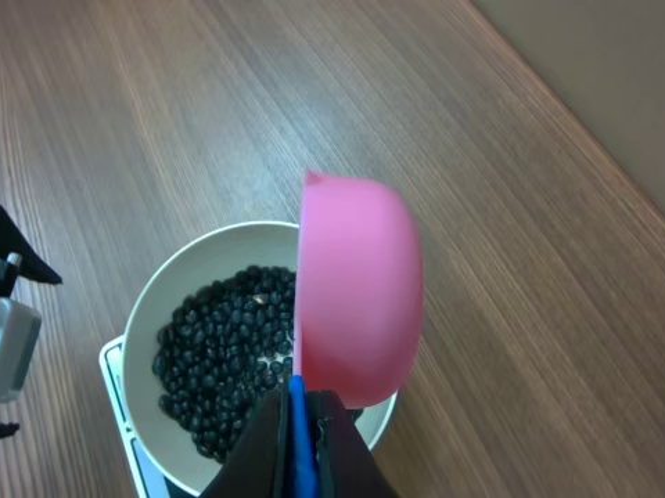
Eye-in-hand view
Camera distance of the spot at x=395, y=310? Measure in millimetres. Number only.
113
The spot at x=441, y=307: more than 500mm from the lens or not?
no
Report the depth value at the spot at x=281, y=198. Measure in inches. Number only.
16.2
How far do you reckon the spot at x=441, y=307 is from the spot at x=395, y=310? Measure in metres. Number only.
0.270
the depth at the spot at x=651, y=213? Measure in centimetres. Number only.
39.5
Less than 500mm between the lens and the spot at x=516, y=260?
yes
